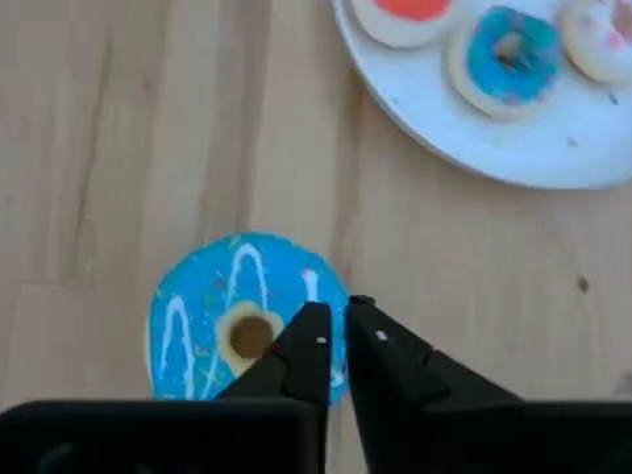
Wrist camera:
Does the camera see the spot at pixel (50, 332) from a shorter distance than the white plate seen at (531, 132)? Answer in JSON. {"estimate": true}
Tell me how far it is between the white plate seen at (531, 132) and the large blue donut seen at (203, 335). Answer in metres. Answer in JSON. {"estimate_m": 0.179}
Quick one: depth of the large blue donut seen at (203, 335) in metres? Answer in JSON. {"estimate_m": 0.153}
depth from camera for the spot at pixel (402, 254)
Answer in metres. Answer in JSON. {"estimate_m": 0.197}
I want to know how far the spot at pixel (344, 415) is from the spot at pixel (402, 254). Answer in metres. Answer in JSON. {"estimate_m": 0.075}
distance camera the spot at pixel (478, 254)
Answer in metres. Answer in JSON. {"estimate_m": 0.202}
